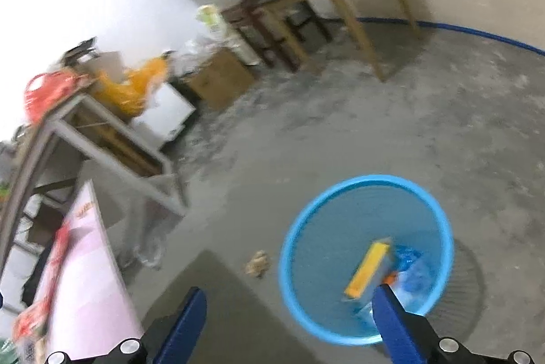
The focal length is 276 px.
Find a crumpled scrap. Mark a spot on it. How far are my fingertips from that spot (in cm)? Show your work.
Where the fingertips would meet: at (293, 298), depth ≈ 12.9 cm
Crumpled scrap: at (258, 263), depth ≈ 75.2 cm
Forward = object depth − fingertip depth = 75.2 − 12.9 = 62.3 cm
Right of the fingertips ≈ -9.1 cm
Down from the fingertips ≈ 7.8 cm
Total distance = √(forward² + right² + down²) = √(62.3² + (-9.1)² + 7.8²) = 63.4 cm
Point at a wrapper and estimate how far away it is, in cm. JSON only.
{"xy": [410, 263], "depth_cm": 50.6}
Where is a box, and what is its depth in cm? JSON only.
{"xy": [366, 270], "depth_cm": 52.0}
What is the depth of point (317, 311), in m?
0.403
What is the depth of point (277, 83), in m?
1.279
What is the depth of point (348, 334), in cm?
34.6
